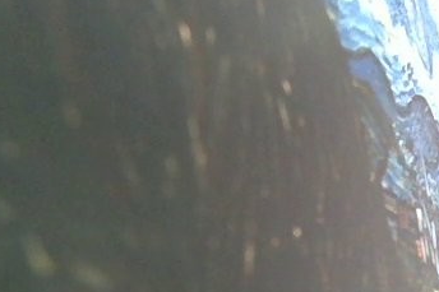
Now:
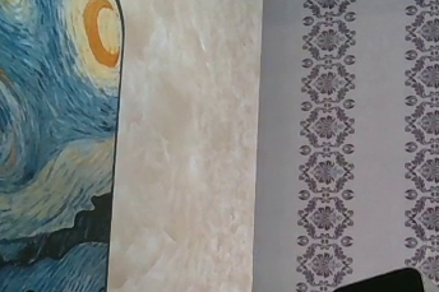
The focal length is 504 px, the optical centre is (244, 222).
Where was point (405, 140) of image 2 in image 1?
out of view
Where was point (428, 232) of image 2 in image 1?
out of view
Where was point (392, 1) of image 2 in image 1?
out of view
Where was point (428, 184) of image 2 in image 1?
out of view
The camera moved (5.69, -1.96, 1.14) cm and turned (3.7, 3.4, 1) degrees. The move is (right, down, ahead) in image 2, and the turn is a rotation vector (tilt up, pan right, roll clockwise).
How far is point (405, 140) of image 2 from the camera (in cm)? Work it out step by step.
Same point in image 1: out of view, so can't triangulate
Depth ≈ 62.5 cm
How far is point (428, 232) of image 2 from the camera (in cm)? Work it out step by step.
Same point in image 1: out of view, so can't triangulate
Depth ≈ 60.4 cm
